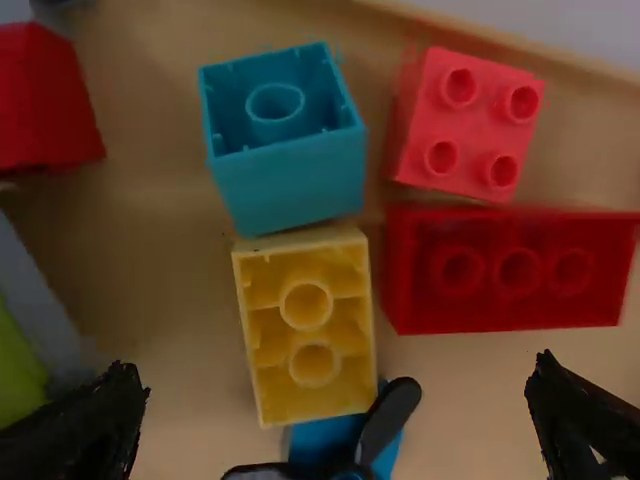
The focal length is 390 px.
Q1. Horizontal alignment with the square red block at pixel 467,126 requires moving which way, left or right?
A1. Right.

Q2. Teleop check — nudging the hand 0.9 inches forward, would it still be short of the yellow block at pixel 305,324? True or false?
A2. False.

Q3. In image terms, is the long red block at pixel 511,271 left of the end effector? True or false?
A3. False.

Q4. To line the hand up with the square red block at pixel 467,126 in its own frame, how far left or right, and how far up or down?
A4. You'd move 1.3 inches right and 2.2 inches up.

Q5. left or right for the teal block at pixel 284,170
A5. Left.

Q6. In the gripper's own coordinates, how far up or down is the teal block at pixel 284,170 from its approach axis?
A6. Move the gripper 1.9 inches up.

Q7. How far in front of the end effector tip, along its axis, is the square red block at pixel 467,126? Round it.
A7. 1 inch.

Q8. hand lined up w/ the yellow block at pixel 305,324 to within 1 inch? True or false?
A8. True.

